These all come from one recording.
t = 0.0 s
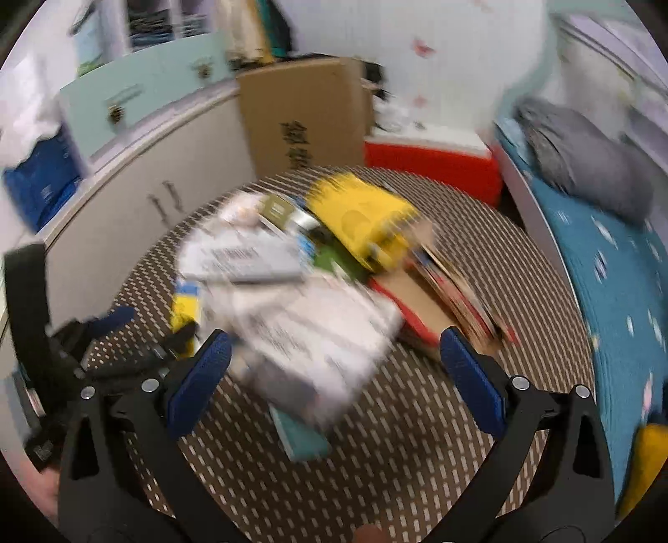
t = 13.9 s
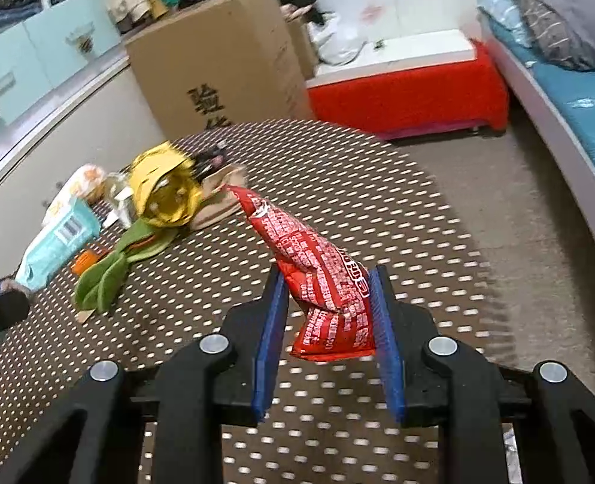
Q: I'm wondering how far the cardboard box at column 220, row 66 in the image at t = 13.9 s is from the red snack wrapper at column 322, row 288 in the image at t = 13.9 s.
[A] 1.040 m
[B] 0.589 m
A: [A] 1.040 m
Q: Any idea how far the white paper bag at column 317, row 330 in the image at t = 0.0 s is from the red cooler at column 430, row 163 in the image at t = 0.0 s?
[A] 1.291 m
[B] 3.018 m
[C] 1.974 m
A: [A] 1.291 m
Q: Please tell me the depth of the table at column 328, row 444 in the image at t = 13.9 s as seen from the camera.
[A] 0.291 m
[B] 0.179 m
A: [B] 0.179 m
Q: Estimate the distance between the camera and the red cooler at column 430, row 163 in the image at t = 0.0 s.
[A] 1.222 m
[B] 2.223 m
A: [A] 1.222 m
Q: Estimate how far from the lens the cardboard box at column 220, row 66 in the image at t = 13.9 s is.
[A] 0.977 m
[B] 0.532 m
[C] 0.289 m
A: [A] 0.977 m
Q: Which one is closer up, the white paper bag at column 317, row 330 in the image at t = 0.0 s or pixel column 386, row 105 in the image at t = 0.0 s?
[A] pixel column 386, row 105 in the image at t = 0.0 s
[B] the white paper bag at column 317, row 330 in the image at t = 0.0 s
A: [B] the white paper bag at column 317, row 330 in the image at t = 0.0 s
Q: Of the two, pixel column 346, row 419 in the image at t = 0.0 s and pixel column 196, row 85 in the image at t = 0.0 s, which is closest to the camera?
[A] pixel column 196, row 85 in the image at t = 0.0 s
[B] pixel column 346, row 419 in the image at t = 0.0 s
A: [B] pixel column 346, row 419 in the image at t = 0.0 s
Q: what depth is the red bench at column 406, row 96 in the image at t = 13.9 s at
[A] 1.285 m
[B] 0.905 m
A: [A] 1.285 m
